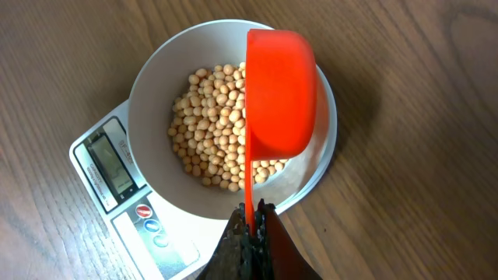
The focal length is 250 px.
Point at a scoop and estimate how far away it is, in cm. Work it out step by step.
Location: (281, 66)
Endpoints: (246, 131), (311, 133)
Apparent size = √((311 - 246)² + (133 - 131)²) = 65 px
True size ≈ 2.6 cm
Depth = focal length × true size / apparent size = 250 × 2.6 / 65 = 10.0 cm
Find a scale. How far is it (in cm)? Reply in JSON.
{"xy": [166, 238], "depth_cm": 20.6}
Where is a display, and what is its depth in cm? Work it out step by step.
Location: (114, 173)
Endpoints: (95, 140), (125, 190)
Apparent size = √((125 - 95)² + (190 - 140)²) = 58 px
True size ≈ 5.2 cm
Depth = focal length × true size / apparent size = 250 × 5.2 / 58 = 22.4 cm
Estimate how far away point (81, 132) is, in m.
0.241
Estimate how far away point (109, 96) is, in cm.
24.2
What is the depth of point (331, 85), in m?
0.225
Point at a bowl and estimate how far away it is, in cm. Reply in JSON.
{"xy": [208, 46], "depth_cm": 16.7}
